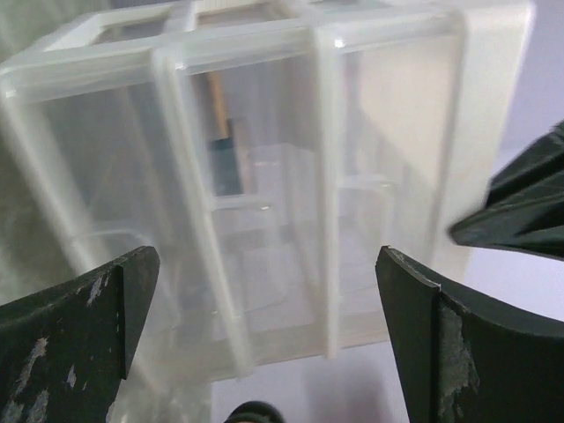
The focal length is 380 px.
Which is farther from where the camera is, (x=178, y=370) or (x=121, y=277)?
(x=178, y=370)

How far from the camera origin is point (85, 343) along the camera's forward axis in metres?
0.10

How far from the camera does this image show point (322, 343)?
0.28 meters

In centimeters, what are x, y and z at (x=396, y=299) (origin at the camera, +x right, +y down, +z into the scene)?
(3.7, 2.9, 12.5)

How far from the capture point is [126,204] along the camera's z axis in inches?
7.60

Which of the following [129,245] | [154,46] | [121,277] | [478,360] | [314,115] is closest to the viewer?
[478,360]

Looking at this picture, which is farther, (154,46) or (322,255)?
(322,255)

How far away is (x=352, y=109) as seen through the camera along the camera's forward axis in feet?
0.59

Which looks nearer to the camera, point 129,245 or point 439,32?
point 439,32

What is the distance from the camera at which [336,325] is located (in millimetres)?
263

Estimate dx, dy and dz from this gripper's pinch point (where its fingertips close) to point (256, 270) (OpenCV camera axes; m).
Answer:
(-0.009, 0.018, 0.083)

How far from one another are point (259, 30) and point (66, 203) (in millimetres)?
122

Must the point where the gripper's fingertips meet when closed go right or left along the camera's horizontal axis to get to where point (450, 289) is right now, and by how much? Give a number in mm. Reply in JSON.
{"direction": "right", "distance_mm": 49}

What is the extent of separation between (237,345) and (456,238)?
155mm

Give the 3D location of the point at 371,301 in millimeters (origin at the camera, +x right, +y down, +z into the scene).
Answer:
(61, 62, 262)

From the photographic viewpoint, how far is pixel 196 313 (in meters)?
0.24

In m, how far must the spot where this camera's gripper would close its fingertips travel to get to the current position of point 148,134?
0.08

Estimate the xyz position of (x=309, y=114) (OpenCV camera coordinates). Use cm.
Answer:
(1.3, -4.5, 17.5)

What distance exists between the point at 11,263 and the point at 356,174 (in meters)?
0.18

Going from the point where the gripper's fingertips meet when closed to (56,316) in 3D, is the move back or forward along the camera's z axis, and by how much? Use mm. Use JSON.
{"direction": "back", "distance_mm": 65}

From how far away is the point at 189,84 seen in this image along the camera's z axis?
0.16 m

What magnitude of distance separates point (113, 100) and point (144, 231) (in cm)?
7.2

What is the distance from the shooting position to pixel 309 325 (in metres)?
0.27

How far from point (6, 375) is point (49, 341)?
1.3 centimetres

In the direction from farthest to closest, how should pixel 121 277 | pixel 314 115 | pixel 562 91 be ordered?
1. pixel 562 91
2. pixel 314 115
3. pixel 121 277

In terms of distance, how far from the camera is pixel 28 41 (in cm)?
21.6

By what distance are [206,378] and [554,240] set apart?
24.4cm
